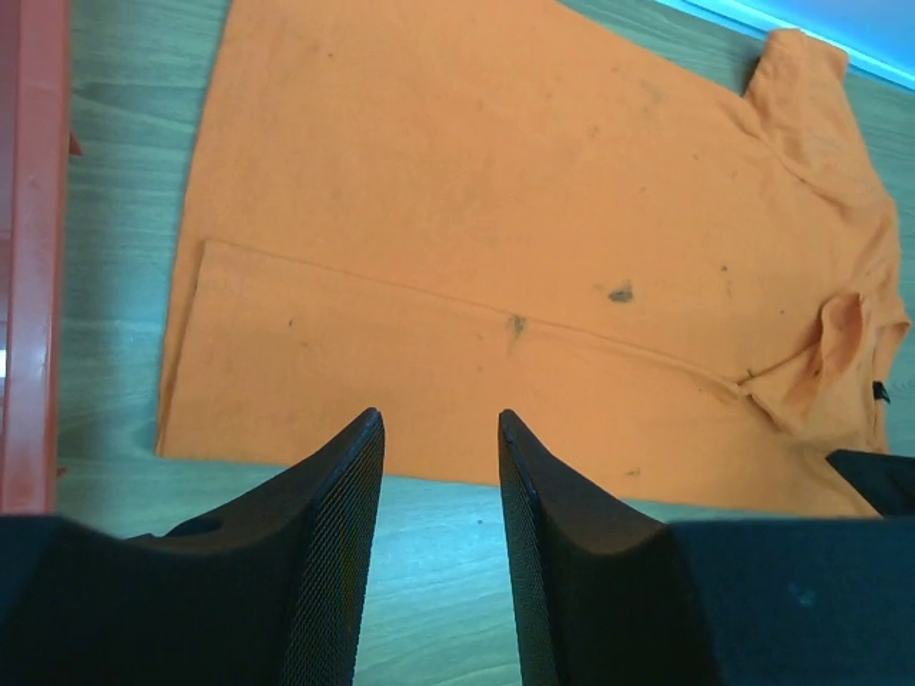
After a pan to centre the red tray at pixel [33, 25] that stops halfway, on which side of centre does the red tray at pixel [33, 25] remain, left or right?
left

The red tray at pixel [33, 25] should sit in the middle of the final image. Adding canvas is not allowed, only trimming: which side, left or right?
right

